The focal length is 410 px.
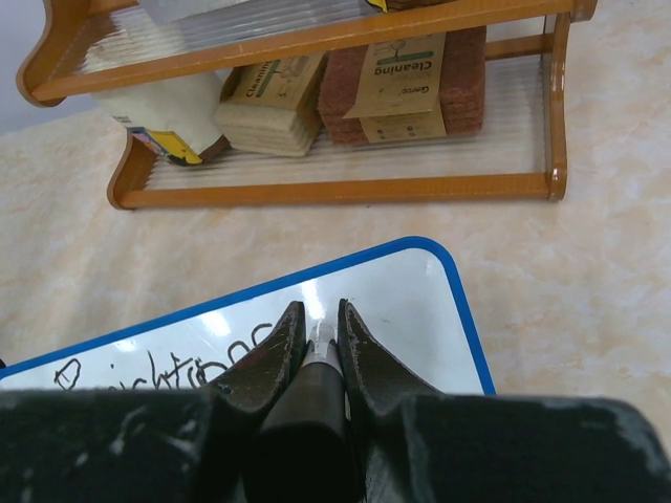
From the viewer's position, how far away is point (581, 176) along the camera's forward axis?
348mm

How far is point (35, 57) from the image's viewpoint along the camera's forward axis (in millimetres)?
402

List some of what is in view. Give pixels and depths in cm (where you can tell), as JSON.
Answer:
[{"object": "lettering", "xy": [157, 372], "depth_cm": 23.8}, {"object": "black marker", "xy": [315, 383]}]

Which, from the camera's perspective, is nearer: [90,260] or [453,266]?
[453,266]

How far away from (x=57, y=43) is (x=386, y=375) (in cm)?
51.3

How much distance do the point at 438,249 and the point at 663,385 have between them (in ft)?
0.656

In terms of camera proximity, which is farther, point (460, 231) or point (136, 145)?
point (136, 145)

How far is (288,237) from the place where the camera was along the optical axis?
16.55 inches

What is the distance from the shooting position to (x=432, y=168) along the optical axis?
39.7cm

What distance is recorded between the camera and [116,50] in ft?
1.307

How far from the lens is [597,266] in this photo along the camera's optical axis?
1.026 ft

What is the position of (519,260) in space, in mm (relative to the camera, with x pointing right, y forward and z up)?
(150, 334, -5)

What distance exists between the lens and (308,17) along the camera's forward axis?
0.315 m

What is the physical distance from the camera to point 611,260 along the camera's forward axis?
311mm

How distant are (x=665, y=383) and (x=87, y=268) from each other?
1.885 feet

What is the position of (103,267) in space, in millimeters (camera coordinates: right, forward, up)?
(-280, 491, -15)

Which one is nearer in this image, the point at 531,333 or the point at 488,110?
the point at 531,333

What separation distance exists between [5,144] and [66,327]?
45.9 cm
